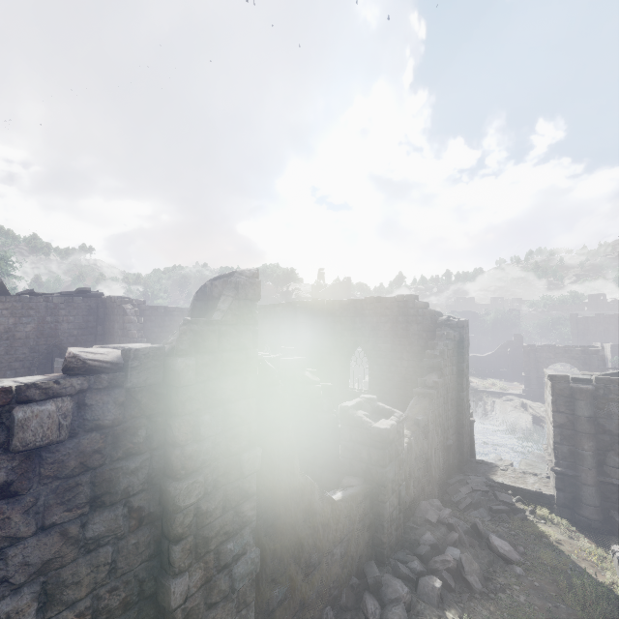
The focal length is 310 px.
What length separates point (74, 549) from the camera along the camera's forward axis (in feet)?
10.1

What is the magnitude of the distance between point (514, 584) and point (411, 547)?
253 centimetres

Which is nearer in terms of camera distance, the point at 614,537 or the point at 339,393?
the point at 614,537

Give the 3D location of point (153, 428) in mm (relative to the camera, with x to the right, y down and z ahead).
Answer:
(-1874, 1433, 3713)

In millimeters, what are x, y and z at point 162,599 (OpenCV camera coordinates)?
(-1708, 3354, 3584)

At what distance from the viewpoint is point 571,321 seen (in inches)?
3061

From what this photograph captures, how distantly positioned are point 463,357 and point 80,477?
636 inches

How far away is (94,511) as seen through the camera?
3223 mm

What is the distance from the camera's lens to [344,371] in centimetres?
2009

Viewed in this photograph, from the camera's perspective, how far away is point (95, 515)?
3.23 m

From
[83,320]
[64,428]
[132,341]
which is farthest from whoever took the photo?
[83,320]

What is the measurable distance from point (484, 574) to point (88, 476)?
1021 centimetres

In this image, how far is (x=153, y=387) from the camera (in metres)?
3.73

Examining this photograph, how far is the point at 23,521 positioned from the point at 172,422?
1.43 meters

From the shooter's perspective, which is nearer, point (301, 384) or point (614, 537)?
point (301, 384)

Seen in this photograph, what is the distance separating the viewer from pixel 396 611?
6.10 m

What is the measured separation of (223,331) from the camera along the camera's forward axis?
4.23 metres

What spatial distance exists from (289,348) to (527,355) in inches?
1562

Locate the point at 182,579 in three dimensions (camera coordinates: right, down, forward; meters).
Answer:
(-1.47, 3.12, 3.57)

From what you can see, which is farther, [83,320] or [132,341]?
[83,320]

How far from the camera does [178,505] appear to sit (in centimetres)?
358

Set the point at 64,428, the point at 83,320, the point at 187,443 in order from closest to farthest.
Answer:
the point at 64,428
the point at 187,443
the point at 83,320

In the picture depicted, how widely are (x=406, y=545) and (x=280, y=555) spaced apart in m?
5.63
